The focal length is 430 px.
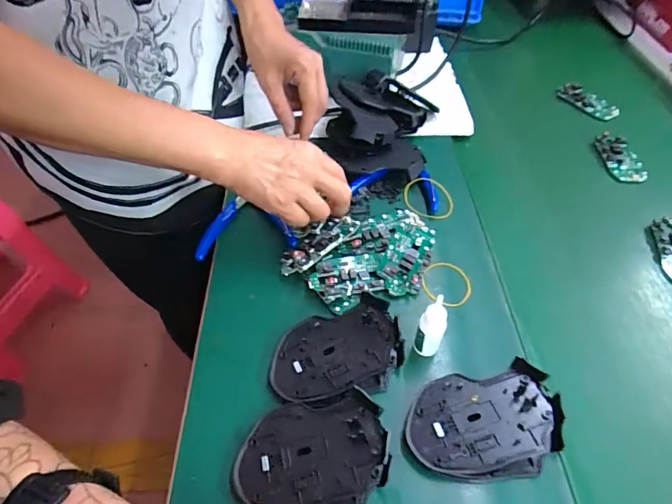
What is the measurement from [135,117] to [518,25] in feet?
2.59

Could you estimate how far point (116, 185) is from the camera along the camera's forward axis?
466 millimetres

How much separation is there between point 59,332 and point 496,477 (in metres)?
1.32

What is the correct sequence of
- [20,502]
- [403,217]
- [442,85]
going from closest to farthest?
[20,502]
[403,217]
[442,85]

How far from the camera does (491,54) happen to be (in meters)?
0.80

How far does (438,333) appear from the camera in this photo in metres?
0.36

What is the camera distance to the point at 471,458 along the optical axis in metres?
0.31

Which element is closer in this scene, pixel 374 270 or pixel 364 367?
pixel 364 367

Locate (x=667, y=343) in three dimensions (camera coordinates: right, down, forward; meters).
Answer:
(0.318, 0.088, 0.408)

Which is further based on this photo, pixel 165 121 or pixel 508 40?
pixel 508 40

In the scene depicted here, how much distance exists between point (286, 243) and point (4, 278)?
4.623 feet

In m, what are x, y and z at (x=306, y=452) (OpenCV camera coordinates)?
(-0.022, 0.150, 0.318)

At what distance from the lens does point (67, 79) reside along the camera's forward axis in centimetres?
32.1

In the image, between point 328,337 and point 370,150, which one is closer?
point 328,337

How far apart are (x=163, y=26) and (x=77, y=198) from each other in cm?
22.6

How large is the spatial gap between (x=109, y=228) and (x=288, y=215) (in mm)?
291

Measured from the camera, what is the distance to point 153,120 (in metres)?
0.36

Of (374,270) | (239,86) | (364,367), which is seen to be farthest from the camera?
(239,86)

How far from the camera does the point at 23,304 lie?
1.22 meters

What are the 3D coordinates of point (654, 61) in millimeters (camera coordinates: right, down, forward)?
(572, -342, 788)

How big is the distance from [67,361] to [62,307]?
189mm

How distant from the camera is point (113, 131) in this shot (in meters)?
0.34

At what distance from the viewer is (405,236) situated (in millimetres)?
469
